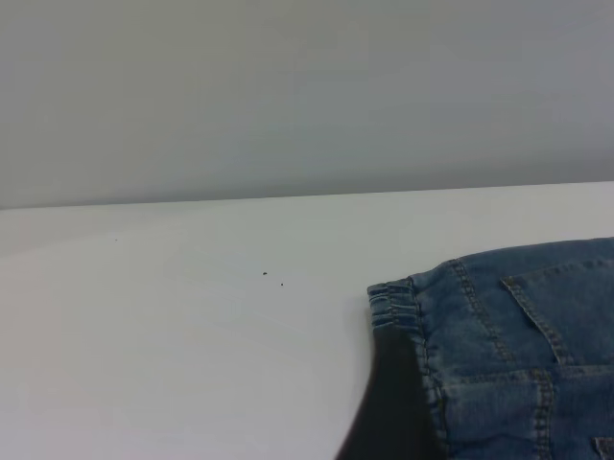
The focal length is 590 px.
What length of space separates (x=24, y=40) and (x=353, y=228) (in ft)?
1.118

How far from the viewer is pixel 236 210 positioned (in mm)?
616

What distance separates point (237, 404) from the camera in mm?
394

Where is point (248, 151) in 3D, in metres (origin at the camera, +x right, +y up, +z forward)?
(-0.068, 0.089, 0.620)

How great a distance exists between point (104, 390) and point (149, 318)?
7.5cm

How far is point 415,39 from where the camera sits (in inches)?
21.33

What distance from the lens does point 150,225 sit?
0.601 metres

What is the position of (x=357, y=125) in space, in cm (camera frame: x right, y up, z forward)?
(4.5, 11.5, 60.4)

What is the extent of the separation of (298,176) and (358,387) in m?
0.300

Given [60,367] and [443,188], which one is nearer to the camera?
[60,367]

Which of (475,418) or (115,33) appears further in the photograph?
(115,33)

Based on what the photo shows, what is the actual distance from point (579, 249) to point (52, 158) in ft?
1.687

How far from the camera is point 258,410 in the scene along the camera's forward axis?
0.389 metres

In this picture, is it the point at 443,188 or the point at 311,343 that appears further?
the point at 443,188

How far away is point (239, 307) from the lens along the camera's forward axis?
1.567 feet

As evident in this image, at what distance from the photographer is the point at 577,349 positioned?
39.3 cm

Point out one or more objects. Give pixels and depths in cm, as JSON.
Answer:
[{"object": "waistband", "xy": [393, 302], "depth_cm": 44.9}]

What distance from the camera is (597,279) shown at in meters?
0.449
